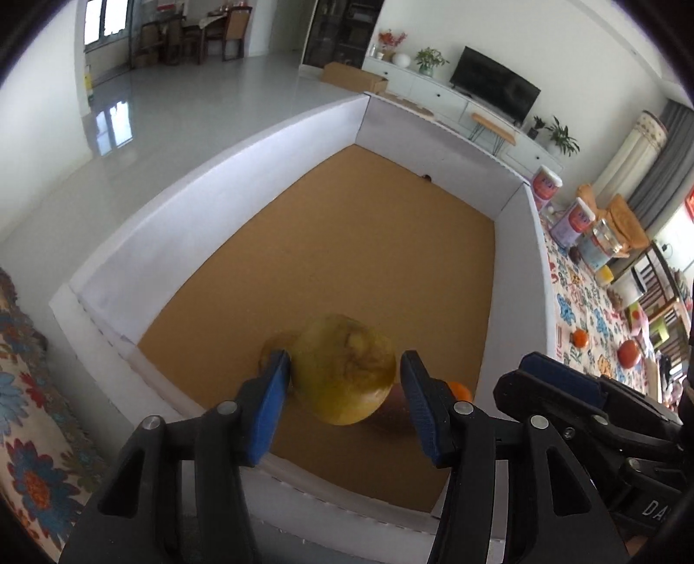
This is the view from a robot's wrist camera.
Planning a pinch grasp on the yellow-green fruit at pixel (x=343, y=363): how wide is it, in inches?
To fit around the yellow-green fruit at pixel (x=343, y=363), the fingers should spread 1.7 inches.
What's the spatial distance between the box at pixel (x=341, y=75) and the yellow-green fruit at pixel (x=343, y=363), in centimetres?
The direct distance between the box at pixel (x=341, y=75) and the yellow-green fruit at pixel (x=343, y=363) works out to 294.7 centimetres.
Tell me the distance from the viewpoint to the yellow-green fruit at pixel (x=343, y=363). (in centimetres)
From where the picture was taken, the yellow-green fruit at pixel (x=343, y=363) is about 9.5 centimetres away.
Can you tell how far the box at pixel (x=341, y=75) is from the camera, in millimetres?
In camera coordinates, the box at pixel (x=341, y=75) has a depth of 2088 millimetres.
